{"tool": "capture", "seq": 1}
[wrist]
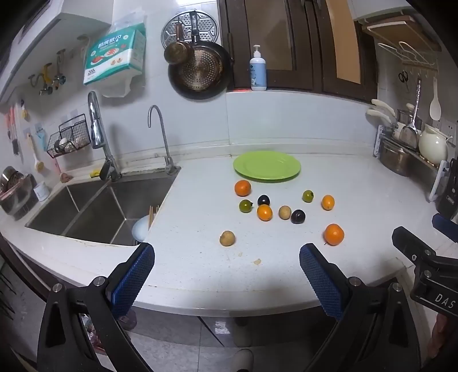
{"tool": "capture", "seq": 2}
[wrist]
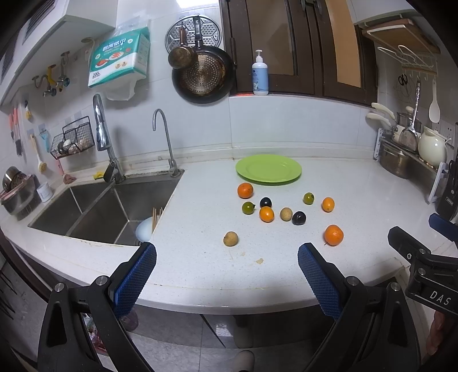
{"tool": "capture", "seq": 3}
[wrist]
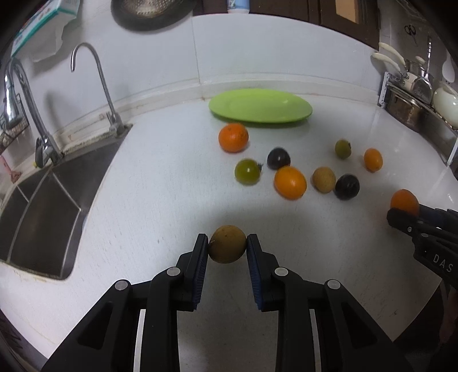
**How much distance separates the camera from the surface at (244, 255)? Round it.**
Depth: 0.14 meters.

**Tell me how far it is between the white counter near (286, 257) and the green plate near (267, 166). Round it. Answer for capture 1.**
It's about 0.35 meters.

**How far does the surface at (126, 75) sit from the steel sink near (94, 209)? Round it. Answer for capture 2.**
Roughly 0.49 meters.

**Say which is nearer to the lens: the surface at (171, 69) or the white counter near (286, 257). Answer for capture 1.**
The white counter near (286, 257), I think.

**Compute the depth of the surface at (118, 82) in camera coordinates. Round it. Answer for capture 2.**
Roughly 0.44 meters.

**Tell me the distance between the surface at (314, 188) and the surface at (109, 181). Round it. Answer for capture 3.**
I'd say 0.28 meters.

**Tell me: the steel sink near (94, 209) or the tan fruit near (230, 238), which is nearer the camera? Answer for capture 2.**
That's the tan fruit.

